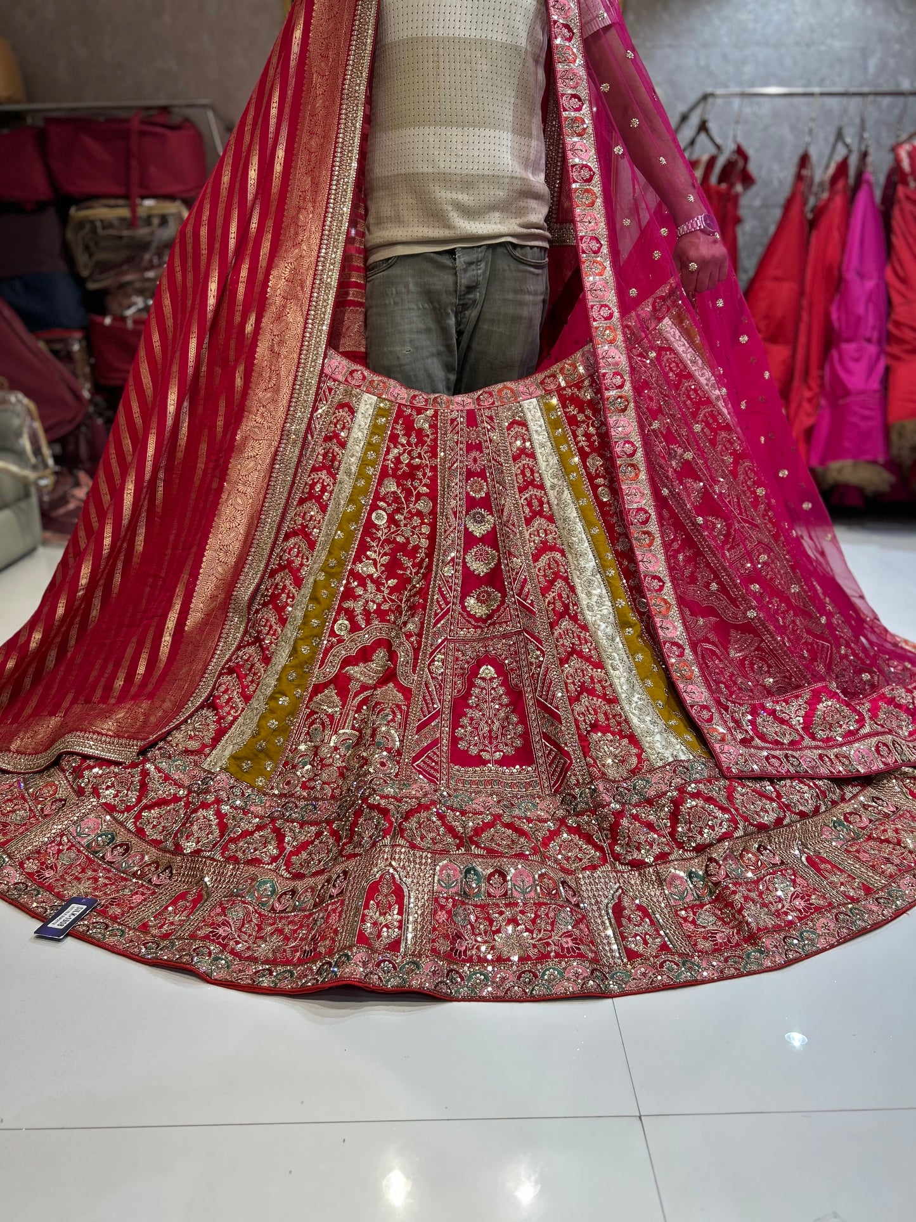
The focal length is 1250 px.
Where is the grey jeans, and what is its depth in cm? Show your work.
Location: (456, 316)
Edges: (367, 337), (546, 296)
Size in the image = √((546 − 367)² + (337 − 296)²) = 184 px
Real size ≈ 37.0 cm
Depth = focal length × real size ÷ size in the image = 1250 × 37.0 ÷ 184 = 251.4 cm
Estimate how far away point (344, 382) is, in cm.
259.2
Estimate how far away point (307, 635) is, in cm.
254.9
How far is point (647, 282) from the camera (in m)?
2.596
